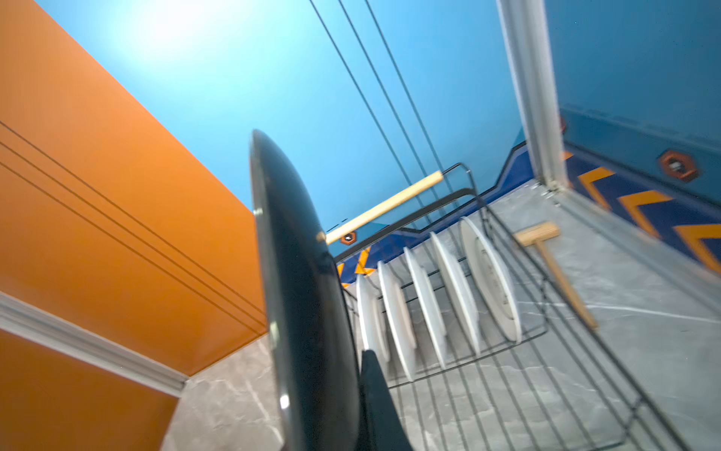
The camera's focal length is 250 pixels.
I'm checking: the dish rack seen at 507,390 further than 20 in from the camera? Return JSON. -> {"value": false}
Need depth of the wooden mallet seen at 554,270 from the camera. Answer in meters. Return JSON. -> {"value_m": 0.41}
